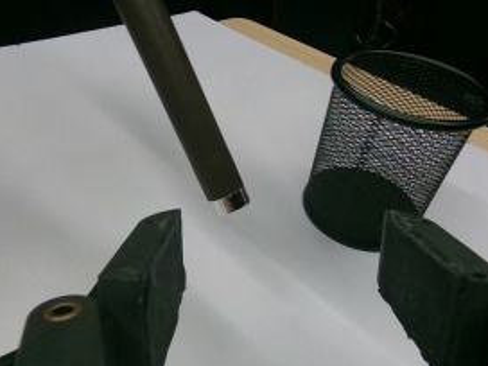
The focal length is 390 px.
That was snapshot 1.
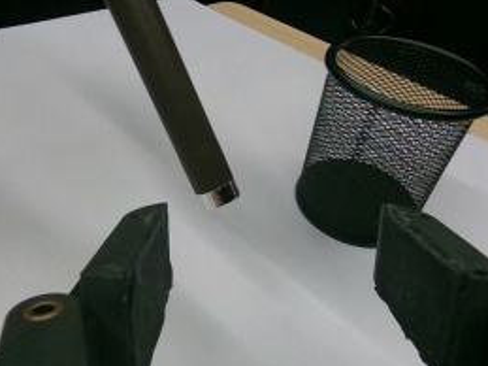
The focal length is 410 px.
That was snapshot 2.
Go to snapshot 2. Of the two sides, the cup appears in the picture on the right.
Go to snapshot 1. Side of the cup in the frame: right.
